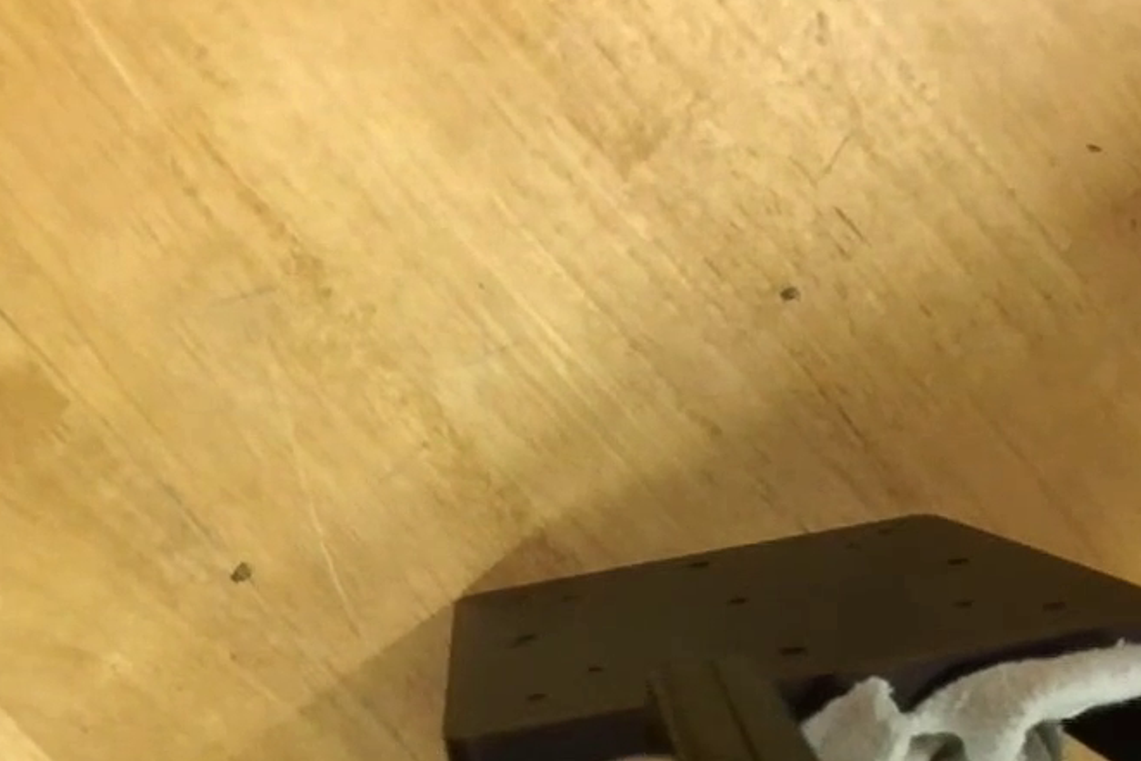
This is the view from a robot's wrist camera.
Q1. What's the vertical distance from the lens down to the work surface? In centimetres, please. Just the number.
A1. 35.2

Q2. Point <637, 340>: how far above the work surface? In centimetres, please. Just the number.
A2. 0.0

